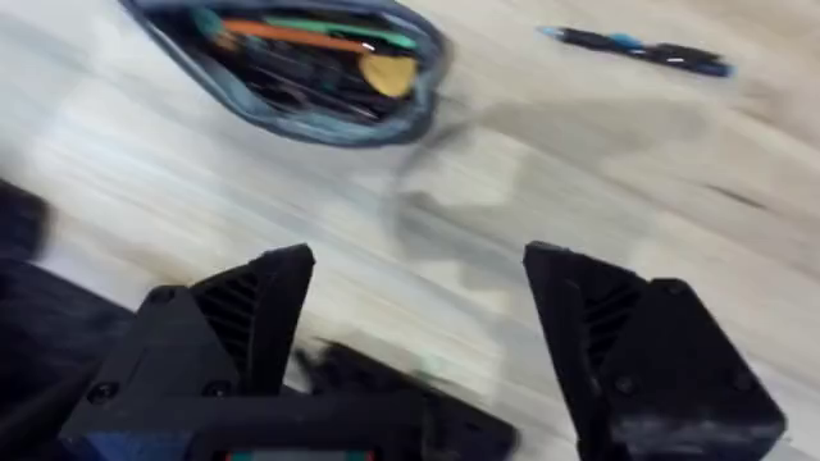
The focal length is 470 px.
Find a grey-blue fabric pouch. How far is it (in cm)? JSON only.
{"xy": [305, 126], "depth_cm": 31.9}
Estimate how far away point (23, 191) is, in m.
0.45
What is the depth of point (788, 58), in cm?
35.2
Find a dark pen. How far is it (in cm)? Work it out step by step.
Position in the image: (693, 59)
Opposite edges: (544, 27), (731, 68)
Span in pixels = sqrt((731 - 544)^2 + (68 - 27)^2) = 191 px
Actual span ≈ 14.2 cm
Distance from the camera = focal length * actual span / span in pixels = 470 * 14.2 / 191 = 34.9 cm
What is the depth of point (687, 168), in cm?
37.7
